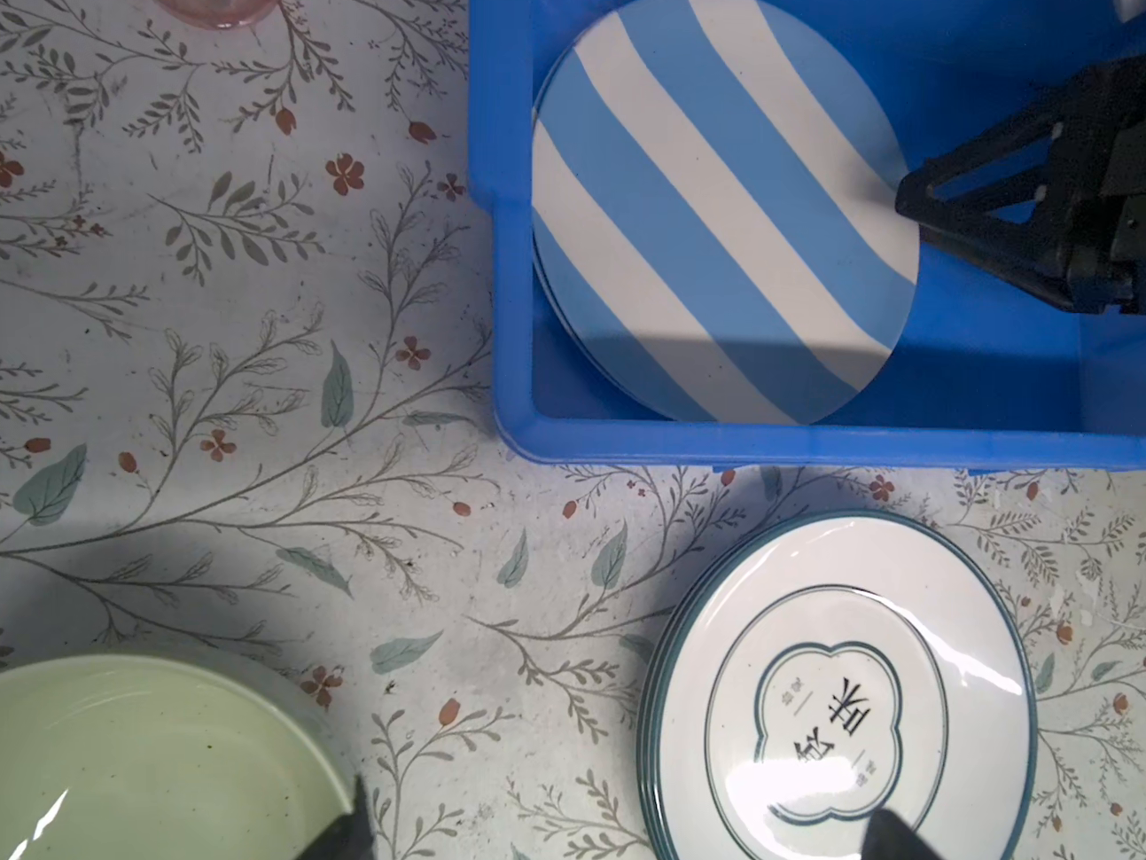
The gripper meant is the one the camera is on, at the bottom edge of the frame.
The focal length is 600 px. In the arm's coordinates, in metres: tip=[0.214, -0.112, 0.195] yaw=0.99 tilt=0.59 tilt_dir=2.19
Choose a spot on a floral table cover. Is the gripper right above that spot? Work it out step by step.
Floral table cover: pixel (123, 240)
Spot straight below the gripper: (509, 660)
Offset right in the picture: about -0.158 m
Offset up in the picture: about 0.166 m
Picture right, in the arm's axes = (cos(yaw), sin(yaw)) = (cos(0.99), sin(0.99)) = (0.549, 0.836)
Picture up, in the arm's axes = (-sin(yaw), cos(yaw)) = (-0.836, 0.549)
Move = offset right * picture right + offset up * picture up = -0.158 * (0.549, 0.836) + 0.166 * (-0.836, 0.549) = (-0.226, -0.041) m
New position = tip + move = (0.214, -0.112) + (-0.226, -0.041) = (-0.012, -0.153) m
Length of the move = sqrt((-0.226)^2 + (-0.041)^2) = 0.230 m
Lined up (within 0.02 m)? 0.230 >= 0.02, so no
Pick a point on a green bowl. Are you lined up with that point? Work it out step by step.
Green bowl: pixel (46, 839)
Spot straight below the gripper: (509, 660)
Offset right in the picture: about -0.175 m
Offset up in the picture: about -0.055 m
Picture right, in the arm's axes = (cos(yaw), sin(yaw)) = (cos(0.99), sin(0.99)) = (0.549, 0.836)
Picture up, in the arm's axes = (-sin(yaw), cos(yaw)) = (-0.836, 0.549)
Move = offset right * picture right + offset up * picture up = -0.175 * (0.549, 0.836) + (-0.055) * (-0.836, 0.549) = (-0.050, -0.176) m
New position = tip + move = (0.214, -0.112) + (-0.050, -0.176) = (0.164, -0.288) m
Length of the move = sqrt((-0.050)^2 + (-0.176)^2) = 0.183 m
Lined up (within 0.02 m)? 0.183 >= 0.02, so no
